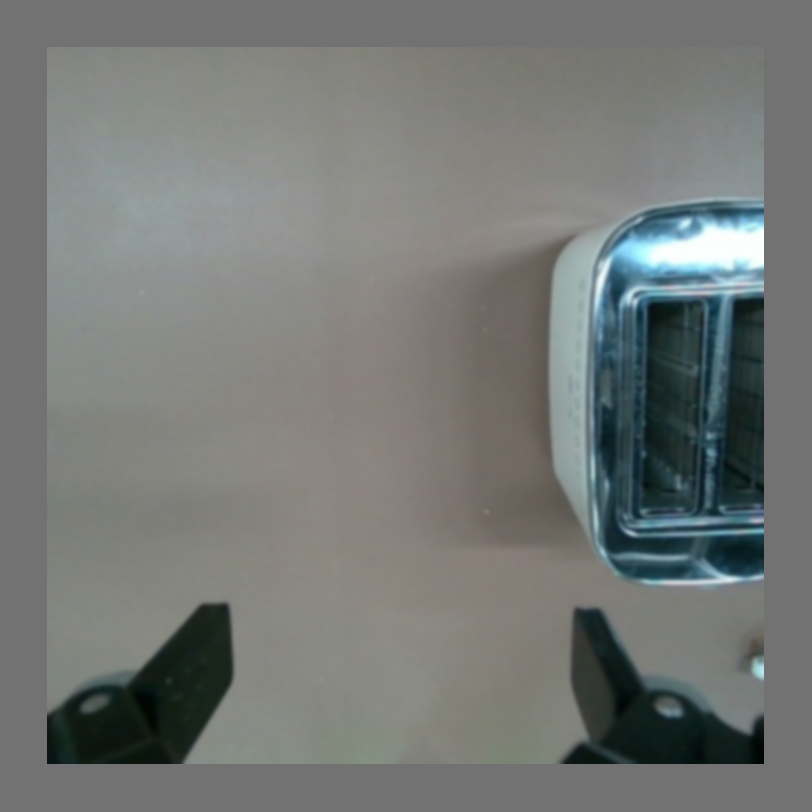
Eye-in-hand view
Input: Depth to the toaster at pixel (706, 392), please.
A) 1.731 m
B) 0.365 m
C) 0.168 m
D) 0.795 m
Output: B
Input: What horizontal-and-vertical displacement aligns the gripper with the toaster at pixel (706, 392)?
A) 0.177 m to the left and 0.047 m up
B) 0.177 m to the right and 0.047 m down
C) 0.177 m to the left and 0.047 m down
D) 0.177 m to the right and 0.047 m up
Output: D
